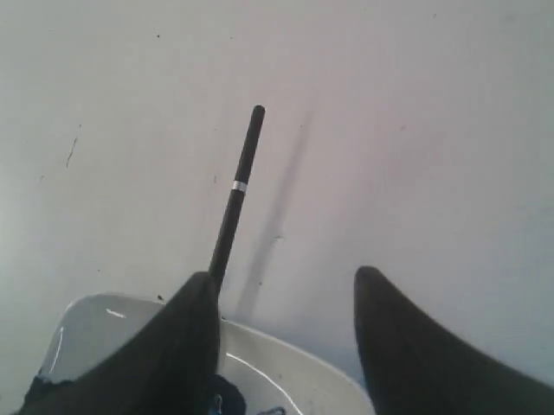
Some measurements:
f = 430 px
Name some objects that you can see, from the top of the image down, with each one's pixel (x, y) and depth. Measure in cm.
1. black stick: [219, 262], 29.7 cm
2. white plastic container: [269, 372], 25.7 cm

